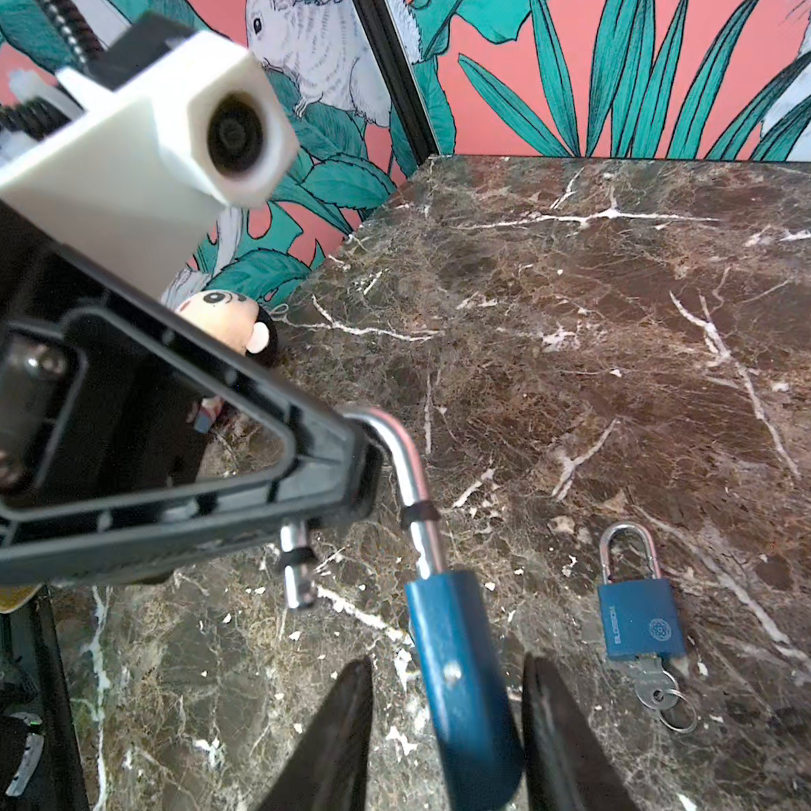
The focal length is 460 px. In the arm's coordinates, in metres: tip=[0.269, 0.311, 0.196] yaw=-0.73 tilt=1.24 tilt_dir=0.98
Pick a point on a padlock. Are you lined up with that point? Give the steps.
Padlock: at (460, 678)
Where the gripper would land if lowered vertically: (437, 683)
Gap right in the image ≈ 0.010 m
Gap up in the image ≈ -0.004 m
Image right, in the arm's axes = (cos(yaw), sin(yaw)) = (cos(-0.73), sin(-0.73)) = (0.745, -0.667)
Image up, in the arm's axes = (-sin(yaw), cos(yaw)) = (0.667, 0.745)
Move = gap right × image right + gap up × image up = 0.010 × (0.745, -0.667) + (-0.004) × (0.667, 0.745) = (0.005, -0.010) m
Goal = tip + move = (0.269, 0.311) + (0.005, -0.010) = (0.274, 0.301) m
Length of the move = √(0.005² + (-0.010)²) = 0.011 m
Lined up (within 0.02 m)? 0.011 < 0.02, so yes
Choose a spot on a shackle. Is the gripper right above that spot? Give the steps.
Shackle: at (417, 486)
Where the gripper would land if lowered vertically: (437, 683)
Gap right in the image ≈ 0.007 m (measured in the arm's xy plane; from this camera angle, the point appears left of the landing spot)
Gap up in the image ≈ 0.025 m
Image right, in the arm's axes = (cos(yaw), sin(yaw)) = (cos(-0.73), sin(-0.73)) = (0.745, -0.667)
Image up, in the arm's axes = (-sin(yaw), cos(yaw)) = (0.667, 0.745)
Move = gap right × image right + gap up × image up = 0.007 × (0.745, -0.667) + 0.025 × (0.667, 0.745) = (0.022, 0.014) m
Goal = tip + move = (0.269, 0.311) + (0.022, 0.014) = (0.291, 0.325) m
Length of the move = √(0.022² + 0.014²) = 0.026 m
Lined up (within 0.02 m)? 0.026 ≥ 0.02, so no
